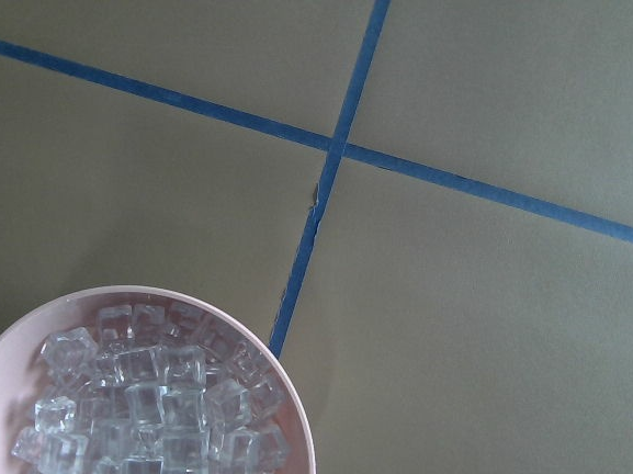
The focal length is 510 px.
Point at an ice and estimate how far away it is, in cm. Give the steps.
Location: (53, 412)
Edges: (35, 414), (74, 414)
Size in the image = 74 - 35 = 39 px
Real size ≈ 2.3 cm
Depth = focal length × real size / size in the image = 510 × 2.3 / 39 = 30.1 cm
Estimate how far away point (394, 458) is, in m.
0.37
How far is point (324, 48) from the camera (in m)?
0.36
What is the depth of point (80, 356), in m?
0.32
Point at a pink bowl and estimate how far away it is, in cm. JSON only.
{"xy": [7, 379], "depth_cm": 30.4}
